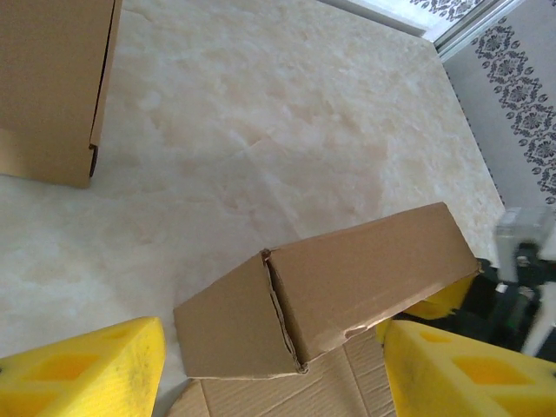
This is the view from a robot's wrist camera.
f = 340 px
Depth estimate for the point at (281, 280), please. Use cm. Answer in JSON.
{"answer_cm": 14.3}
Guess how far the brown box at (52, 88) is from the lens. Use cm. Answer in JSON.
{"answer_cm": 22.2}
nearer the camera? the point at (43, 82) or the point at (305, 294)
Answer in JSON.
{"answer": "point at (305, 294)"}
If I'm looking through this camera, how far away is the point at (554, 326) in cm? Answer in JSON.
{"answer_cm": 20.7}
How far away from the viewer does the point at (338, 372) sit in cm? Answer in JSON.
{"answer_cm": 31.6}
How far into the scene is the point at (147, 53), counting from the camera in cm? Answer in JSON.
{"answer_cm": 33.2}
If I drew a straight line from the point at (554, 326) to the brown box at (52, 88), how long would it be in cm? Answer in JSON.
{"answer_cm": 35.2}
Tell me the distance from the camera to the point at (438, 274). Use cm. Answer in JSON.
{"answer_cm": 19.2}
